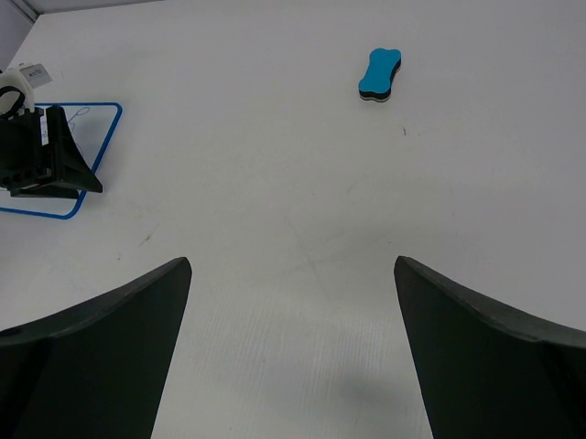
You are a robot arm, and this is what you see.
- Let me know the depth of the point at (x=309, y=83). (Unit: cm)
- 49.8 centimeters
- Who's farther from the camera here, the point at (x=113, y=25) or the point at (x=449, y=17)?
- the point at (x=113, y=25)
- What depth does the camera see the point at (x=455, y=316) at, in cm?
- 9.6 centimeters
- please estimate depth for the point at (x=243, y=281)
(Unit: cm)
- 41.0 centimeters
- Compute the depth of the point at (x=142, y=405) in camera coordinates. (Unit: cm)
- 10.5 centimeters
